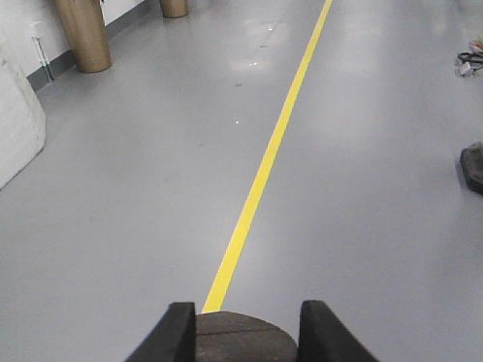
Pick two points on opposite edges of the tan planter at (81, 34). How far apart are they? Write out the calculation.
Physical size: about 25.5 cm
Edges: (67, 38), (105, 28)
Size in pixels = sqrt((105 - 67)^2 + (38 - 28)^2) = 39 px
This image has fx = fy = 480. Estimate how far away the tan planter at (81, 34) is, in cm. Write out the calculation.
Distance = focal length * physical size / size in pixels = 480 * 25.5 / 39 = 313.8 cm
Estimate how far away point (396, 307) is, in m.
1.440
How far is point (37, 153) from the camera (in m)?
2.428
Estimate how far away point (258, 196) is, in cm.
195.6
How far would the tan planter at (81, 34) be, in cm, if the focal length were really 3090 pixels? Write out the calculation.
Distance = focal length * physical size / size in pixels = 3090 * 25.5 / 39 = 2020.4 cm
